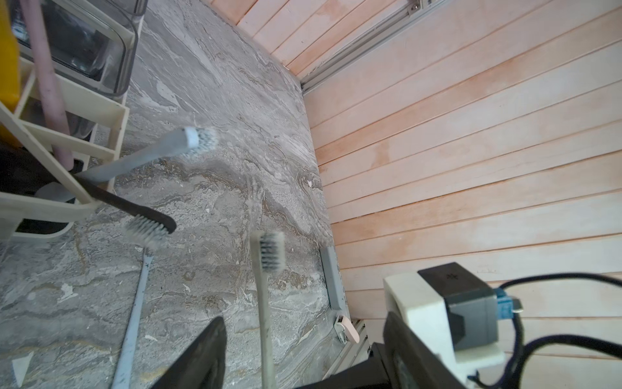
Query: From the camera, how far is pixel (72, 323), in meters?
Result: About 0.181 m.
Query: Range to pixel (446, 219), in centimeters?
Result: About 54.8 cm.
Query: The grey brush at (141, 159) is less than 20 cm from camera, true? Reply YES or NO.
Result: YES.
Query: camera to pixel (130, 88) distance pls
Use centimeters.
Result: About 26.3 cm.
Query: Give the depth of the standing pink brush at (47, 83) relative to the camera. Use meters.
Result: About 0.123 m.
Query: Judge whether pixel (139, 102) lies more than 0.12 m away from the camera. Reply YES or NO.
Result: YES.
